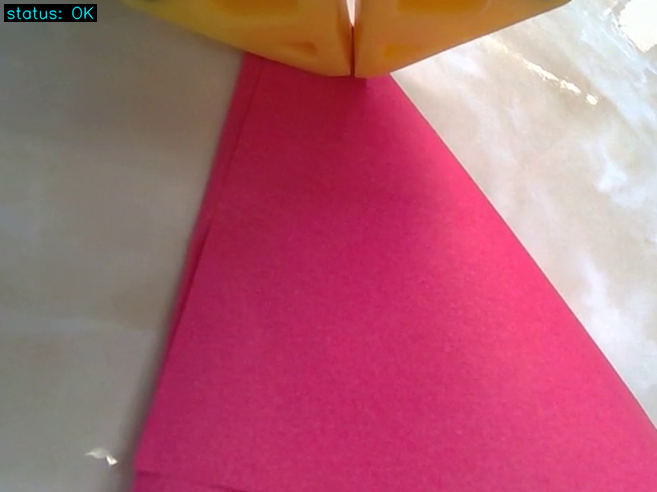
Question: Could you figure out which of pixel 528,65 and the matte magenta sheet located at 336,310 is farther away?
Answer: Pixel 528,65

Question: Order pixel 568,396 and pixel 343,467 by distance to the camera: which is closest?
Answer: Pixel 343,467

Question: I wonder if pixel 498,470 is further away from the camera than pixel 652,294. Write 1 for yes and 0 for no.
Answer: 0

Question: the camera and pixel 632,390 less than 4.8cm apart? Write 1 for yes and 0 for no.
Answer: 0

